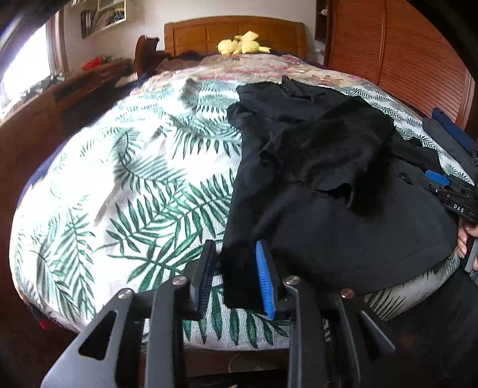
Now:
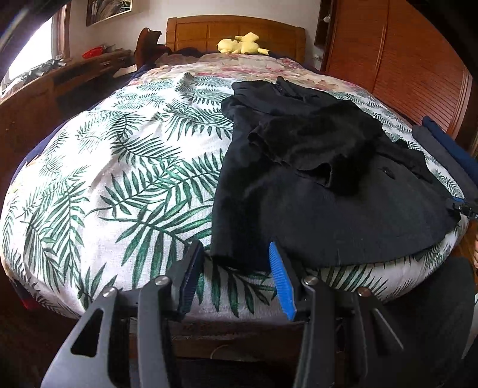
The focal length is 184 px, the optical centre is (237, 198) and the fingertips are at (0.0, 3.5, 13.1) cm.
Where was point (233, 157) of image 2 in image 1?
[244, 179]
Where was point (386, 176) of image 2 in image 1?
[404, 183]
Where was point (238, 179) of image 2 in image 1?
[252, 207]
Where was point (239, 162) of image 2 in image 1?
[251, 185]
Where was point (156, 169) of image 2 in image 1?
[162, 196]
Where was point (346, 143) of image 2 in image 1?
[363, 152]
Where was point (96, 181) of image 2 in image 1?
[101, 213]
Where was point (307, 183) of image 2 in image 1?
[326, 205]
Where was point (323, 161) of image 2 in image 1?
[344, 181]
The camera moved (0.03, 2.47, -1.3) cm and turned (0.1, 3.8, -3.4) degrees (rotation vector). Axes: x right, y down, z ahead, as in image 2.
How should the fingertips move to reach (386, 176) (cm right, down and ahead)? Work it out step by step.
Same point in image 1: (404, 183)
Lens distortion: too large to triangulate
Depth: about 20.1 cm
Right of the camera: about 21.6 cm
Down from the camera: about -3.2 cm
Offset = (right, down, depth) - fingertips = (21.6, -3.2, 20.1) - (0.0, 3.5, 13.1) = (21.6, -6.7, 7.0) cm
Would closing now pinch that exact spot? no
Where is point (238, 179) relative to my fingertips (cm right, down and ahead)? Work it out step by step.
Same point in image 1: (252, 207)
Lens distortion: small
Corrected for the turn = (252, 207) rotated by (-0.1, -3.8, 3.4) degrees = (239, 208)
Shift in y = 208 - 179 = 29 px
Pixels from centre = 208 - 198 = 10 px
Depth = (focal length * move down - pixels from centre * move ahead) / shift = (184 * 2.47 - 10 * (-1.3)) / 29 = (454.48 - (-13)) / 29 = 467.48 / 29 = 16.1 cm
Right of the camera = (x - centre x) * depth / focal length = (238 - 237) * 16.1 / 184 = 0.1 cm
Down from the camera = (y - centre y) * depth / focal length = (179 - 198) * 16.1 / 184 = -1.7 cm
Offset = (right, down, depth) - fingertips = (0.1, -1.7, 16.1) - (0.0, 3.5, 13.1) = (0.1, -5.2, 3.0) cm
Would closing now pinch that exact spot? no
